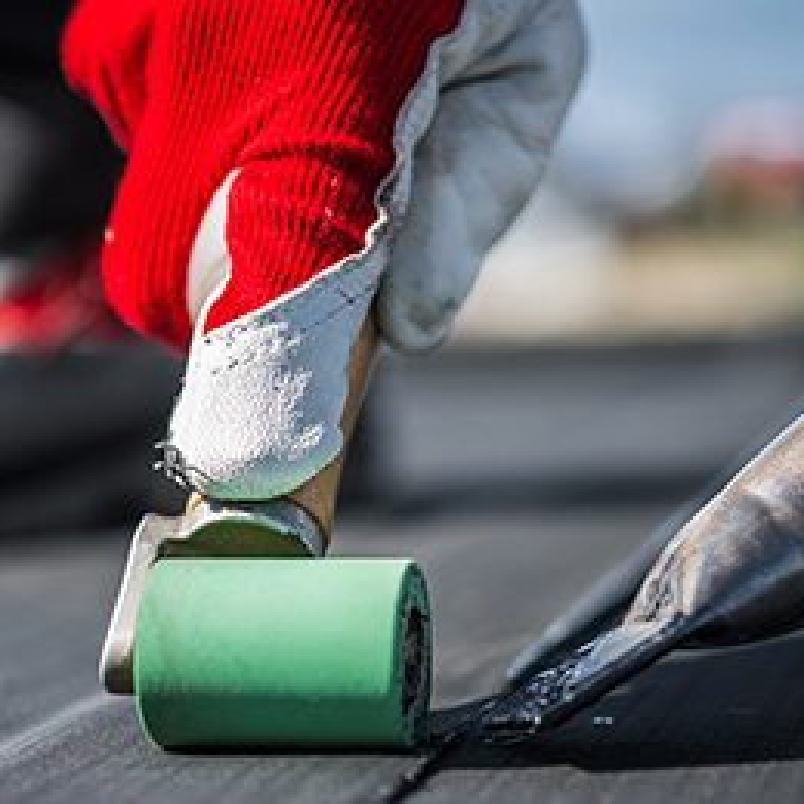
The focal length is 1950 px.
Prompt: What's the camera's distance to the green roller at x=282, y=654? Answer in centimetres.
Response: 26.9 cm from the camera.

